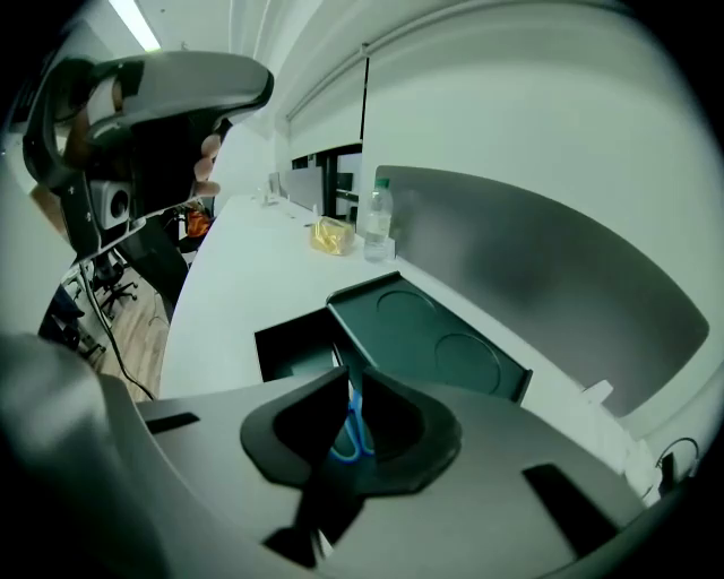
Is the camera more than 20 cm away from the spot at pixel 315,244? yep
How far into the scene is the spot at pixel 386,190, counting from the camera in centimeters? It's about 38.4 cm away.
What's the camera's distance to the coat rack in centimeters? No coat rack in view, so I can't say.
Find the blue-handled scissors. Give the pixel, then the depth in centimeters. 353,428, 16.5 cm
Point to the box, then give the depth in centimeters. 287,348, 23.3 cm
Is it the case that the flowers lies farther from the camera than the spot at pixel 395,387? I can't find the flowers in this picture.
